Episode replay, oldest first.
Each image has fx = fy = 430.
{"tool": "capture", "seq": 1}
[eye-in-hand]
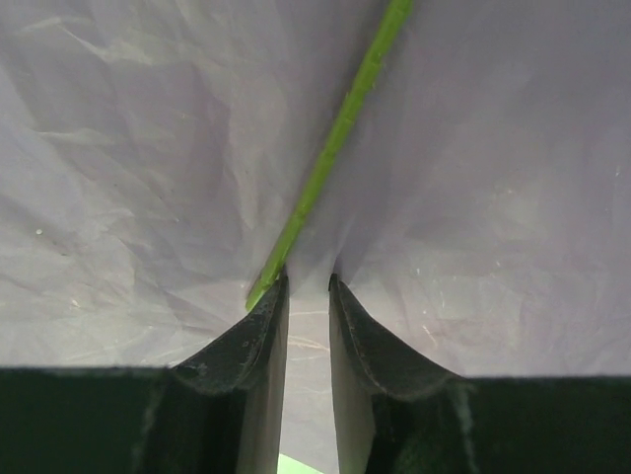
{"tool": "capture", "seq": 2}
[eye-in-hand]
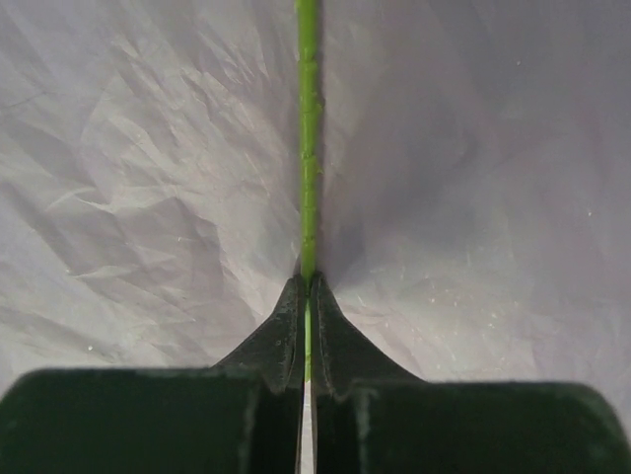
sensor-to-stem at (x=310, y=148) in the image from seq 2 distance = 4.8 inches
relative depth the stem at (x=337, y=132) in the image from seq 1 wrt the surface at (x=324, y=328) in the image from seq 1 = -1.6 inches
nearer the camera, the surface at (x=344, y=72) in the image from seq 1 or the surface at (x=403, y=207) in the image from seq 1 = The surface at (x=344, y=72) in the image from seq 1
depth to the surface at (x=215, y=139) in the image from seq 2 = 4.9 inches
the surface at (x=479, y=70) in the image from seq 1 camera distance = 4.4 inches
